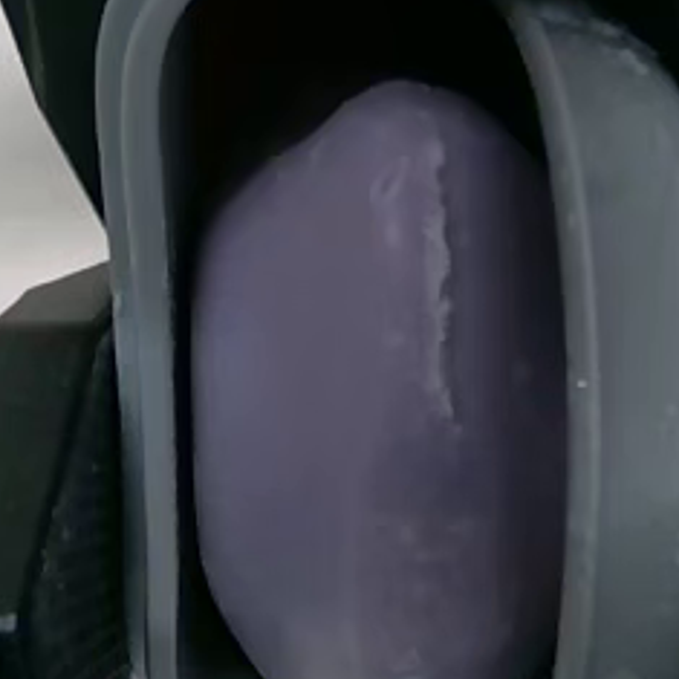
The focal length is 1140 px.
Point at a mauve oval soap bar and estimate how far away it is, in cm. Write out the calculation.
Position in the image: (377, 287)
Opposite edges: (195, 433), (564, 433)
Span in the image = 564 − 195 = 369 px
True span ≈ 2.1 cm
Distance from the camera = focal length × true span / span in the image = 1140 × 2.1 / 369 = 6.5 cm
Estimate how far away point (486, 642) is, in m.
0.060
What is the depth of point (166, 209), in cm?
6.7
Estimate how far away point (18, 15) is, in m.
0.083
